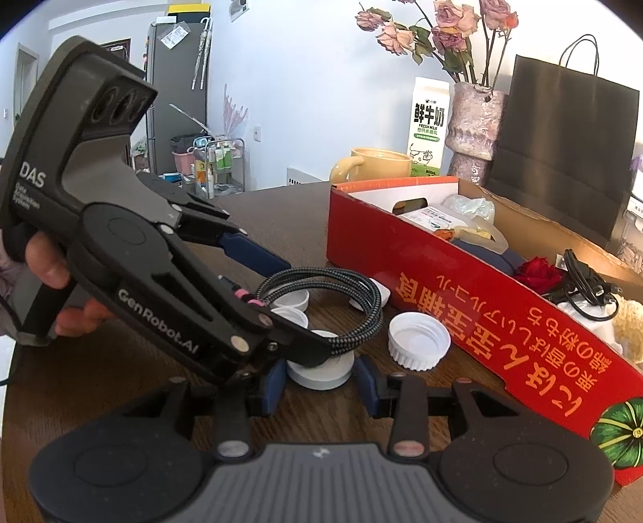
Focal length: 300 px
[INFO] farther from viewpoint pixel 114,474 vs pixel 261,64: pixel 261,64
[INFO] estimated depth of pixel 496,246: 0.22 m
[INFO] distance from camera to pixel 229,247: 0.20 m
